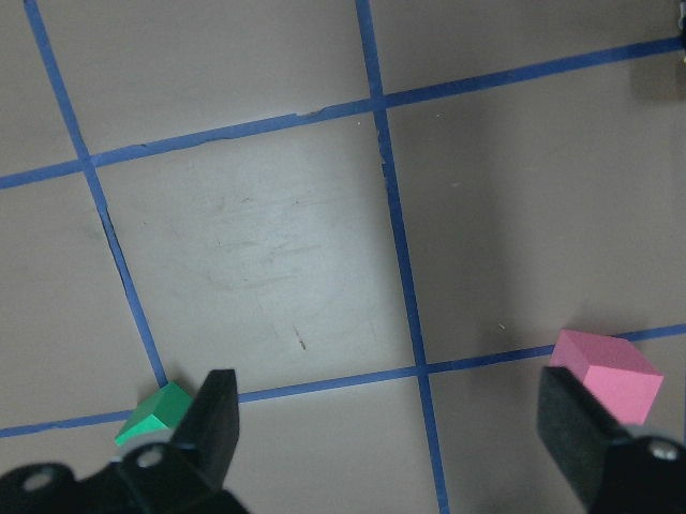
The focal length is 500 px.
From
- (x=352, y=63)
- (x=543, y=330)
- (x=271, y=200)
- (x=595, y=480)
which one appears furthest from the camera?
(x=543, y=330)

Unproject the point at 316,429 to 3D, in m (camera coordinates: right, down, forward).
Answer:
(-0.034, 0.167, 0.478)

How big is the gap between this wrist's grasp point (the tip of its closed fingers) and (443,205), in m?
0.27

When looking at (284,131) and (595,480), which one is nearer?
(595,480)

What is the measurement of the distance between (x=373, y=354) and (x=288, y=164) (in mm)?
184

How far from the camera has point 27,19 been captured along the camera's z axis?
14.52 inches

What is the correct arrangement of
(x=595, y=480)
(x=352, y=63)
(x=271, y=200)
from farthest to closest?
(x=271, y=200) → (x=352, y=63) → (x=595, y=480)

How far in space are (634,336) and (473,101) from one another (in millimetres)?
252

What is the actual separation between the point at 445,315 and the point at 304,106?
0.21 m

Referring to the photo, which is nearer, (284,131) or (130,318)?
(284,131)

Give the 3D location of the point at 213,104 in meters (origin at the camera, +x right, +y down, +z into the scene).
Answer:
(-0.106, -0.116, 0.385)

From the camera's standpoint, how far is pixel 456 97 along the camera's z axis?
1.245 feet

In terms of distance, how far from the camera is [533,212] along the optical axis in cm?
40.6

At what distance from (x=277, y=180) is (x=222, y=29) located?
11.7 cm

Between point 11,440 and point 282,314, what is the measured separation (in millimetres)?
309

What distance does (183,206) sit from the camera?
16.18 inches

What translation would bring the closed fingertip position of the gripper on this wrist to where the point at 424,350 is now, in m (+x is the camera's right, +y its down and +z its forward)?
(0.054, 0.047, 0.289)

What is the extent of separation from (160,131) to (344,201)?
15.5cm

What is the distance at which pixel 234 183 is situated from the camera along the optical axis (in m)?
0.40

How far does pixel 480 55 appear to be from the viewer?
0.37 m

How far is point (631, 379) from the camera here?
382mm

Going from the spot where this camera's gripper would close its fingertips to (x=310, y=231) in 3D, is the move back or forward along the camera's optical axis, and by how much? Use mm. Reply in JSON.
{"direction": "forward", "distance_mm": 257}

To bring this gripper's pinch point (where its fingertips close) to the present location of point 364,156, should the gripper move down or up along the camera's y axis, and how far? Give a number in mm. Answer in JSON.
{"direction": "up", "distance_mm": 116}

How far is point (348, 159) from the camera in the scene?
1.299 ft

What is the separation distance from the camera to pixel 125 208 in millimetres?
413

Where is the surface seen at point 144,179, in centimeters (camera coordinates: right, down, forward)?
(-16.8, -6.2, 40.5)

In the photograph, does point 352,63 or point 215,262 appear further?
point 215,262
